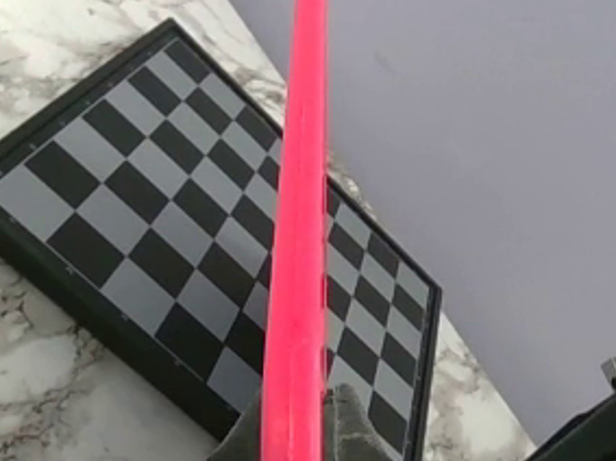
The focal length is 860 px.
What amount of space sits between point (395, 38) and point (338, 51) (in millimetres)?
60

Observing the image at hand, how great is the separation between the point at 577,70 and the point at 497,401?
0.970 feet

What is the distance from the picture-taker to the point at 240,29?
81.7 centimetres

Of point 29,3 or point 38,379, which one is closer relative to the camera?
point 38,379

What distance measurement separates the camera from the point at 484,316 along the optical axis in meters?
0.80

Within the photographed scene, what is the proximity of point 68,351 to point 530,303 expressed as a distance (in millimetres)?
481

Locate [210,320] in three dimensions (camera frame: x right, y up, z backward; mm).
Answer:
(-54, -51, -478)

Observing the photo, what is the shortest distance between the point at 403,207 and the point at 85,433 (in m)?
0.49

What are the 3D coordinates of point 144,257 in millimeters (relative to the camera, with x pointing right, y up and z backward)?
(-89, -15, -471)

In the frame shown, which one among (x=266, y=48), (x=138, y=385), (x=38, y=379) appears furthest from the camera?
(x=266, y=48)

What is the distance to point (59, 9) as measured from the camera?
60.8cm

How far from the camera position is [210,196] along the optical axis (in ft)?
1.83

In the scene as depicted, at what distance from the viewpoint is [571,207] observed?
749 millimetres

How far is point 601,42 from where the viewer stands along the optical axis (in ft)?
2.38

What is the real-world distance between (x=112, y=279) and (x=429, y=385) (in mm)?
274

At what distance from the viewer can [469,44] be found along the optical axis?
2.567 feet

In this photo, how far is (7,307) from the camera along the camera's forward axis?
1.340ft

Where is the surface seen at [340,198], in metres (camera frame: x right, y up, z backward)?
(0.027, 0.025, -0.703)

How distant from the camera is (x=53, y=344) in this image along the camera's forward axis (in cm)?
41.5

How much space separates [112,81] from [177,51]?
0.10 meters

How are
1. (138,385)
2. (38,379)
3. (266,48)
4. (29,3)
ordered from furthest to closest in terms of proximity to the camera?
(266,48) > (29,3) > (138,385) > (38,379)

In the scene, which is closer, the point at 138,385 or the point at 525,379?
the point at 138,385
